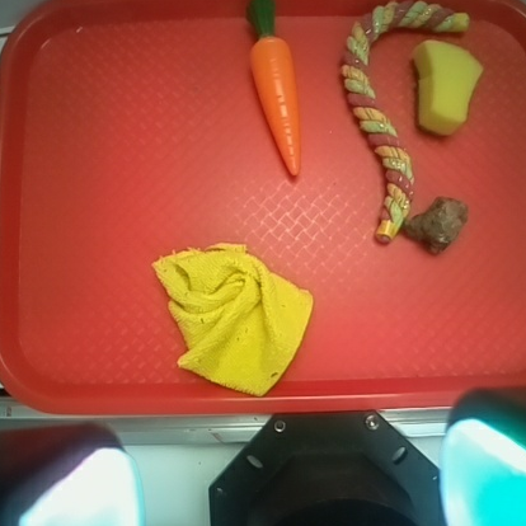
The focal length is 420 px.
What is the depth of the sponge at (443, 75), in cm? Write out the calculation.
True size ≈ 5.9 cm
Endpoints: (424, 130), (454, 45)
Size in pixels = √((454 − 424)² + (130 − 45)²) = 90 px
Depth = focal length × true size / size in pixels = 420 × 5.9 / 90 = 27.5 cm
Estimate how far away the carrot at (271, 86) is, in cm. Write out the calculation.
True size ≈ 2.6 cm
Endpoints: (257, 89), (294, 83)
Size in pixels = √((294 − 257)² + (89 − 83)²) = 37 px
Depth = focal length × true size / size in pixels = 420 × 2.6 / 37 = 29.5 cm
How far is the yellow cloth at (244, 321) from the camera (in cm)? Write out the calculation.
True size ≈ 10.2 cm
Endpoints: (159, 281), (299, 348)
Size in pixels = √((299 − 159)² + (348 − 281)²) = 155 px
Depth = focal length × true size / size in pixels = 420 × 10.2 / 155 = 27.6 cm
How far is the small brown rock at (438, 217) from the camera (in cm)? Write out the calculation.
True size ≈ 3.5 cm
Endpoints: (421, 244), (451, 199)
Size in pixels = √((451 − 421)² + (244 − 199)²) = 54 px
Depth = focal length × true size / size in pixels = 420 × 3.5 / 54 = 27.2 cm
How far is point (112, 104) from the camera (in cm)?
28.9
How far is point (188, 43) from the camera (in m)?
0.294
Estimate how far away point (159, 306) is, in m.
0.283
